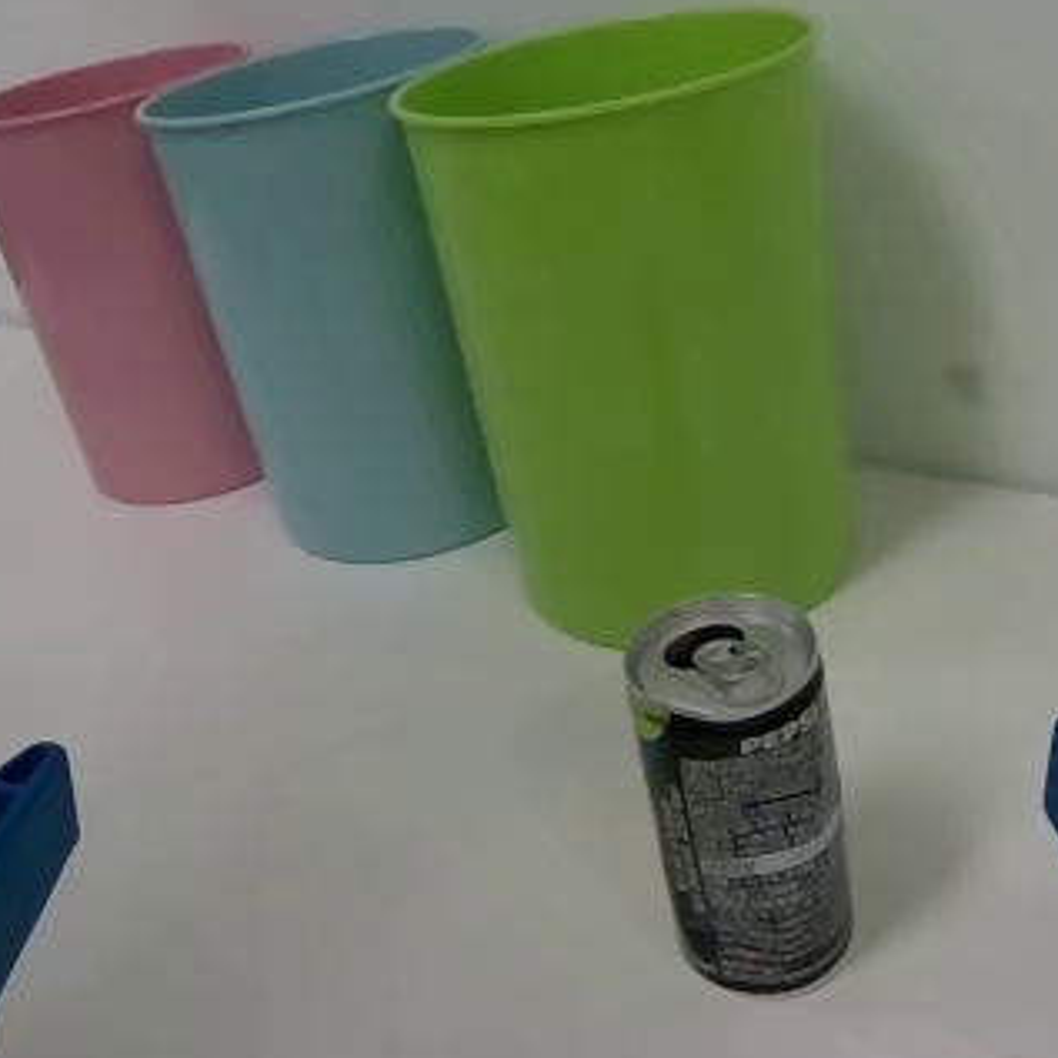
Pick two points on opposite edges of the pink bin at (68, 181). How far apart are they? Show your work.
Actual size: about 25.5 cm
Opposite edges: (97, 65), (111, 495)
Apparent size = sqrt((111 - 97)^2 + (495 - 65)^2) = 430 px
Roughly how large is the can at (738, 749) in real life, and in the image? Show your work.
Actual size: about 11.2 cm
Opposite edges: (710, 597), (784, 991)
Apparent size = sqrt((784 - 710)^2 + (991 - 597)^2) = 401 px
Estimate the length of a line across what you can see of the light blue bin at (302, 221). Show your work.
Actual size: about 25.8 cm
Opposite edges: (308, 48), (330, 555)
Apparent size = sqrt((330 - 308)^2 + (555 - 48)^2) = 507 px
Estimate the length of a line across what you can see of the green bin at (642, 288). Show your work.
Actual size: about 14.1 cm
Opposite edges: (467, 360), (831, 290)
Apparent size = sqrt((831 - 467)^2 + (360 - 290)^2) = 371 px
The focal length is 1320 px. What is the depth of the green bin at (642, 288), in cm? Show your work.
Depth = focal length * actual size / apparent size = 1320 * 14.1 / 371 = 50.2 cm
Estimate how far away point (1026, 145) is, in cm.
51.7
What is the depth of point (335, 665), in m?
0.561
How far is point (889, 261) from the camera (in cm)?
57.6
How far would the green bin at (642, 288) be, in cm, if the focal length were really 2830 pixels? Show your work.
Depth = focal length * actual size / apparent size = 2830 * 14.1 / 371 = 107.6 cm
